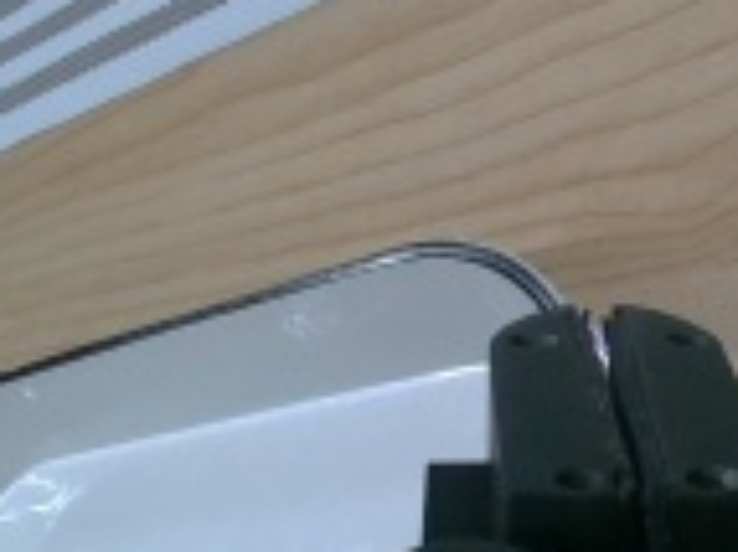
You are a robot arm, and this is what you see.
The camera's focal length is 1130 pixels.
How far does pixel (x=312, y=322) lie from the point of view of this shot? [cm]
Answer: 16.9 centimeters
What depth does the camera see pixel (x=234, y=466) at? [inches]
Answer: 7.1 inches
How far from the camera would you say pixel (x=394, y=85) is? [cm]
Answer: 21.5 centimeters
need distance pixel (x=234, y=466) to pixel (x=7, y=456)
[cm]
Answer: 5.2 centimeters
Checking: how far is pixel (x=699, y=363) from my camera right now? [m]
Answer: 0.090 meters
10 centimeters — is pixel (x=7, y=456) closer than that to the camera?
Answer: no
